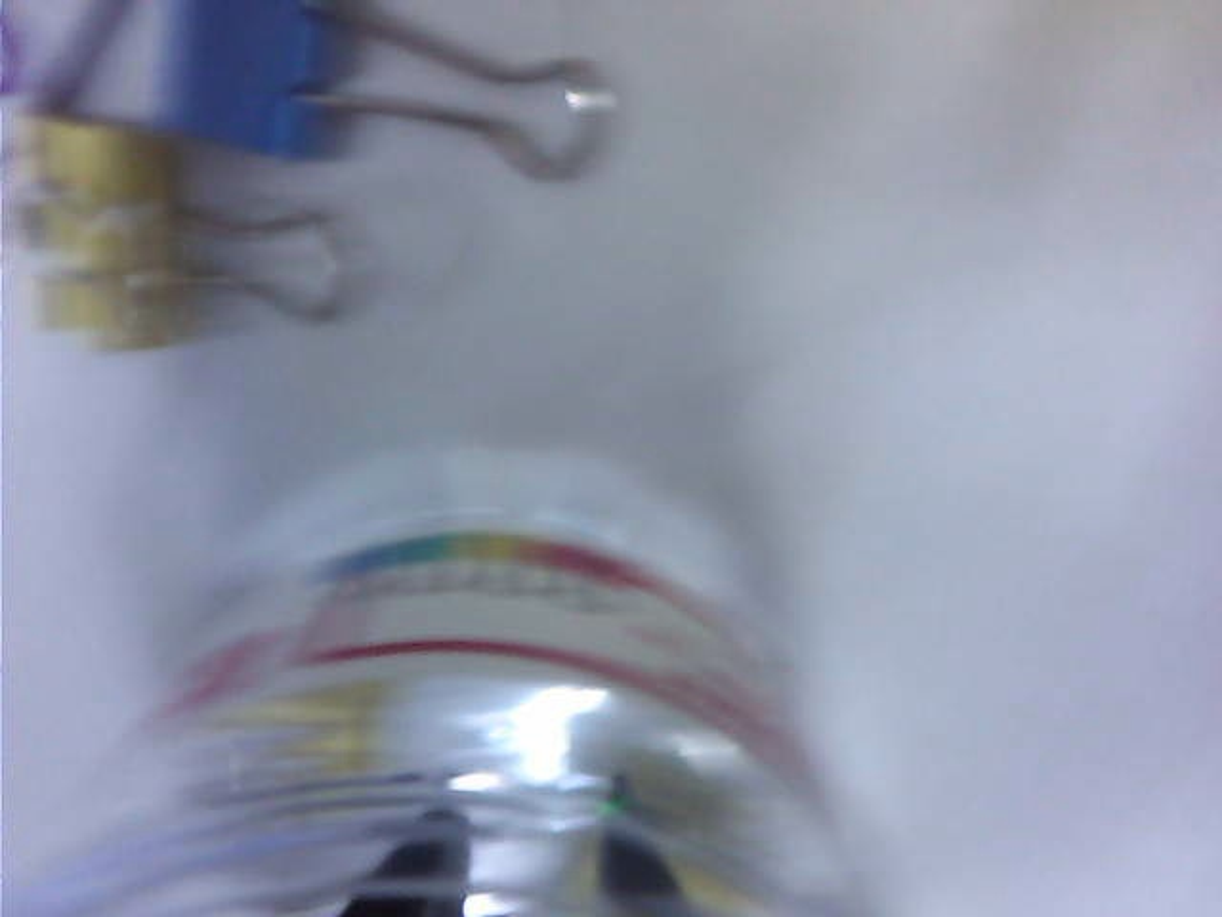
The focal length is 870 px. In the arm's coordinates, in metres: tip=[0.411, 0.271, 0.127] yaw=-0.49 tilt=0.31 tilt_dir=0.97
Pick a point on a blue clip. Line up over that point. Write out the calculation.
Blue clip: at (249, 56)
Spot straight below the gripper: (546, 748)
Error right in the image ≈ -0.034 m
Error up in the image ≈ 0.079 m
Image right, in the arm's axes = (cos(yaw), sin(yaw)) = (cos(-0.49), sin(-0.49)) = (0.882, -0.471)
Image up, in the arm's axes = (-sin(yaw), cos(yaw)) = (0.471, 0.882)
Move = error right · image right + error up · image up = -0.034 · (0.882, -0.471) + 0.079 · (0.471, 0.882) = (0.007, 0.086) m
New position = tip + move = (0.411, 0.271) + (0.007, 0.086) = (0.418, 0.357) m
Length of the move = √(0.007² + 0.086²) = 0.086 m
Lined up before moving (within 0.02 m)? 0.086 ≥ 0.02, so no
